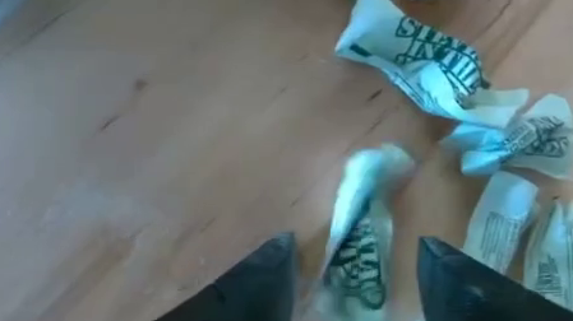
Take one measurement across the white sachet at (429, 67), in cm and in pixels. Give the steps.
True size ≈ 5.3 cm
Edge pixels: (351, 17), (511, 119)
Size in pixels = √((511 - 351)² + (119 - 17)²) = 190 px
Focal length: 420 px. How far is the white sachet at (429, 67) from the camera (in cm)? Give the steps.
Depth = focal length × true size / size in pixels = 420 × 5.3 / 190 = 11.7 cm
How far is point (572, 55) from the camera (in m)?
0.138
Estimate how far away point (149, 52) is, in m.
0.098
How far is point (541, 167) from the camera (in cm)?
12.5
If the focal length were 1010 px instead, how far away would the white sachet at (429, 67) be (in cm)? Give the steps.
Depth = focal length × true size / size in pixels = 1010 × 5.3 / 190 = 28.2 cm
